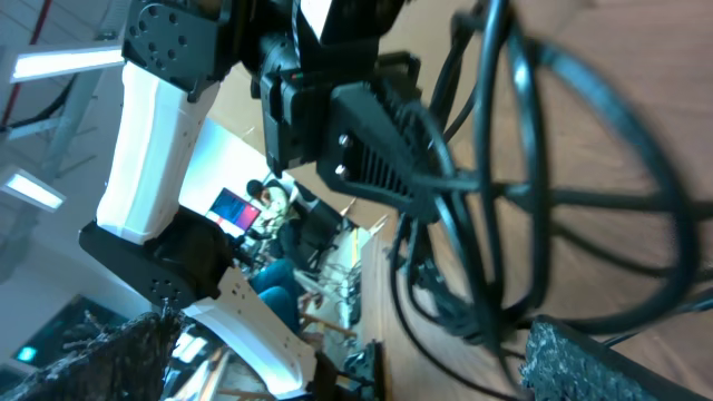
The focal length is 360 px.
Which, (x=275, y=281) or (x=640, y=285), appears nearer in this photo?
(x=640, y=285)

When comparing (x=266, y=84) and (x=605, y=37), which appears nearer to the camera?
(x=266, y=84)

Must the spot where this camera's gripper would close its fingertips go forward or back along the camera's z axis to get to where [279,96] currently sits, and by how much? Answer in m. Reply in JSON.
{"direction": "forward", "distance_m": 0.089}

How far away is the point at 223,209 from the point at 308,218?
3.008 feet

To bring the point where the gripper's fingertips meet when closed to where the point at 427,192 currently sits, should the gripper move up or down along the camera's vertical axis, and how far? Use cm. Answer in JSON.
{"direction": "up", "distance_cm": 3.8}

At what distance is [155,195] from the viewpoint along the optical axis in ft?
1.08

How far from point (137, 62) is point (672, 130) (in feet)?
1.87

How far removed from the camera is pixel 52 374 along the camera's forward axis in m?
0.06

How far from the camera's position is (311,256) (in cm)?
356.2

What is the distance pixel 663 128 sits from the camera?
0.45 meters

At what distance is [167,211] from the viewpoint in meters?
0.35

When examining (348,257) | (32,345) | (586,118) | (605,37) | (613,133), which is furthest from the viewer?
(32,345)

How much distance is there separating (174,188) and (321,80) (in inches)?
8.70

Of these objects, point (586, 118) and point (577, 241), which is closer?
point (577, 241)

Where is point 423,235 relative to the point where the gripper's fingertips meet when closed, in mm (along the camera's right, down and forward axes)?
(37, -15, 98)

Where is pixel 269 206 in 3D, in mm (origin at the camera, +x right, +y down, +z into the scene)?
(-818, 77, 3489)

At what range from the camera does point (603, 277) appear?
1.310 ft

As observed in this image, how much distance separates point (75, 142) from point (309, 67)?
457.7 centimetres

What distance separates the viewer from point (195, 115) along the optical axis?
294mm

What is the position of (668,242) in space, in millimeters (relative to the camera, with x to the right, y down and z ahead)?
(319, 44, 363)

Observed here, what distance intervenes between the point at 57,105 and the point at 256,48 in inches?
162.35

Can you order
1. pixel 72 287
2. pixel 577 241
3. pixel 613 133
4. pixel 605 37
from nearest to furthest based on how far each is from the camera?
pixel 577 241 → pixel 613 133 → pixel 605 37 → pixel 72 287

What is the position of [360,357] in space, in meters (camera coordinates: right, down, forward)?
(0.012, 0.293, 0.669)

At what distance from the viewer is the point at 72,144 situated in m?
3.73

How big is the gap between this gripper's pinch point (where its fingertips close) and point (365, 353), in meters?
0.62

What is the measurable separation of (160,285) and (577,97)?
2.295 ft

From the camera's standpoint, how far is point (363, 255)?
1.03 m
